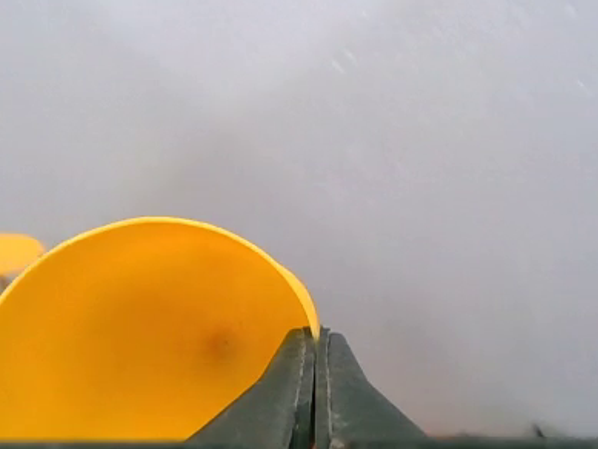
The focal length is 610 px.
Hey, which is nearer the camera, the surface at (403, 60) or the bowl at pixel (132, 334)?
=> bowl at pixel (132, 334)
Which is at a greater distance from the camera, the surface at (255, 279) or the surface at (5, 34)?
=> surface at (5, 34)
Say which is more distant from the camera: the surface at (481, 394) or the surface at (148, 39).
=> surface at (481, 394)
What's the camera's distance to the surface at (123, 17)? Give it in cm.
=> 56.5
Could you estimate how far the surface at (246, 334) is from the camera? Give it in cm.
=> 16.5
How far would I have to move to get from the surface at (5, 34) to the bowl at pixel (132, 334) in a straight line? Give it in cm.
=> 52.6
